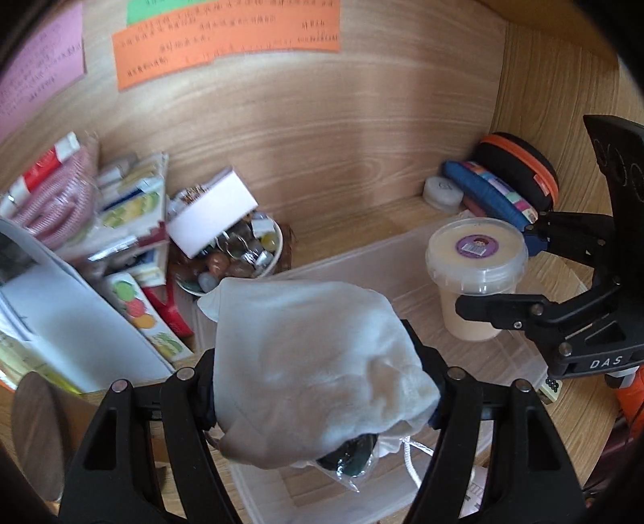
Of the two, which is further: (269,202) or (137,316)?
(269,202)

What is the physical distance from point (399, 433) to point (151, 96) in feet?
0.883

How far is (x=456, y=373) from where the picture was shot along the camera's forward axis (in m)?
0.072

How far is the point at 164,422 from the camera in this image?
0.157ft

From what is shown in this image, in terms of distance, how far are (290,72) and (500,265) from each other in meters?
0.229

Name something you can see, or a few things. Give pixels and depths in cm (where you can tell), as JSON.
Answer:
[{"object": "clear plastic bin", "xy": [362, 253]}, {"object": "white cloth drawstring pouch", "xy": [318, 363], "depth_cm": 7.2}, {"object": "tub", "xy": [477, 258], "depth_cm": 11.7}]

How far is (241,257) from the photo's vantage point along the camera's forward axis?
7.77 inches

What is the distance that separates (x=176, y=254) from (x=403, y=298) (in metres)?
0.221

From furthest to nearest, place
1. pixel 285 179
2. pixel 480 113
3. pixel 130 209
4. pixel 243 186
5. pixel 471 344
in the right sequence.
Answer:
1. pixel 480 113
2. pixel 285 179
3. pixel 471 344
4. pixel 243 186
5. pixel 130 209

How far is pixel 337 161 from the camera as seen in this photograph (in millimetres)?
272

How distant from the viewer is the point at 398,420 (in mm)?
61

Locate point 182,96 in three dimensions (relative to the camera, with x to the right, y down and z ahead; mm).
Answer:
(-120, -142, 154)

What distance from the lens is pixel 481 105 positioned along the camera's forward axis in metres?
0.285

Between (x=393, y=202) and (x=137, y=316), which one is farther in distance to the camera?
(x=393, y=202)

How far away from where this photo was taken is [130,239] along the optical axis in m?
0.110

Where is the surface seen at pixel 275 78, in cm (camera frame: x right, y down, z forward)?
(-4.3, -16.8, 18.0)

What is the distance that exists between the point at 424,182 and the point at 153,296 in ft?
1.270

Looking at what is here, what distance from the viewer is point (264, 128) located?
0.212m
